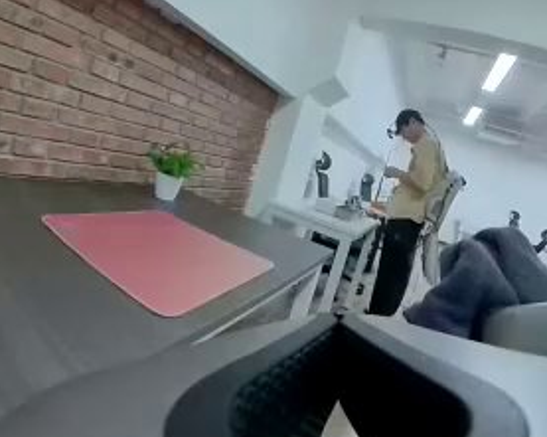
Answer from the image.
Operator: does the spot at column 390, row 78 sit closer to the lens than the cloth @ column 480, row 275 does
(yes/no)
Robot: no
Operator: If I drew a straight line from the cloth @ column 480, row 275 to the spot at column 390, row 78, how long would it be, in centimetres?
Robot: Just about 423.5 centimetres.
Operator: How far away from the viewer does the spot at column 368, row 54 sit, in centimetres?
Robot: Close to 264.8 centimetres.
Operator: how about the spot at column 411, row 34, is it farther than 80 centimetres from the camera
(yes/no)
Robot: yes
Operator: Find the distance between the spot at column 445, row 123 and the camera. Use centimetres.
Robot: Around 442.1 centimetres.
